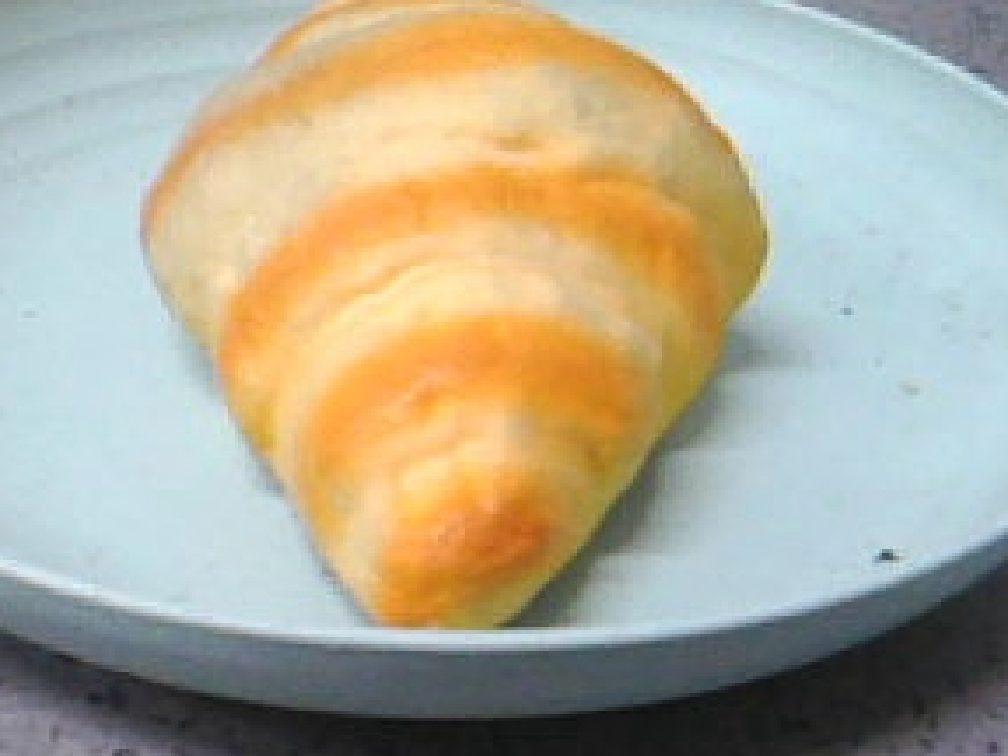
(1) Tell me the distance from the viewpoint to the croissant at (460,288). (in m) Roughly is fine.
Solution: 0.20 m
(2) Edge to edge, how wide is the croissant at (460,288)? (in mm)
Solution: 74 mm
